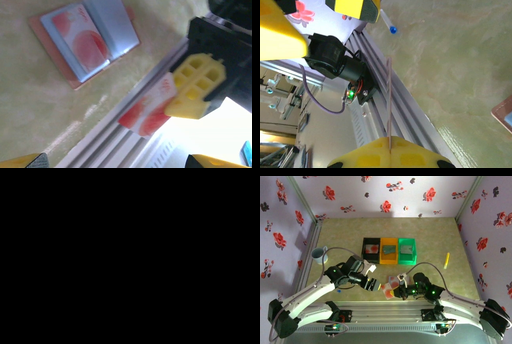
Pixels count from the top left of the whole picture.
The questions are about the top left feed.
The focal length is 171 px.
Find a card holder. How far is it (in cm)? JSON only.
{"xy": [87, 41], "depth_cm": 24.3}
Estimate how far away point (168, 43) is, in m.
0.36
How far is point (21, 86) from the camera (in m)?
0.20
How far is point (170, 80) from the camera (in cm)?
13.1
